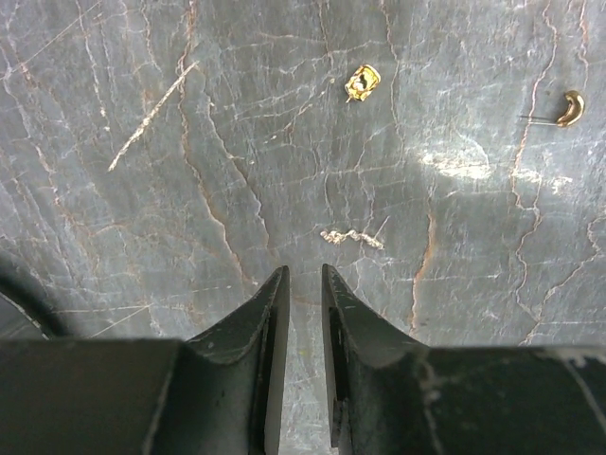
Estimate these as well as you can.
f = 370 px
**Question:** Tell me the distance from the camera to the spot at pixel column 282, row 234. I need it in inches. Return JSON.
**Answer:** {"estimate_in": 6.8}

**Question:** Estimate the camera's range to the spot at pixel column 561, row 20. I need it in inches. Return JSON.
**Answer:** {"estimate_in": 4.9}

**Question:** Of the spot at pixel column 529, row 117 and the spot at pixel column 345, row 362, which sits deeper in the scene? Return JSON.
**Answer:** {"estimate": "spot at pixel column 529, row 117"}

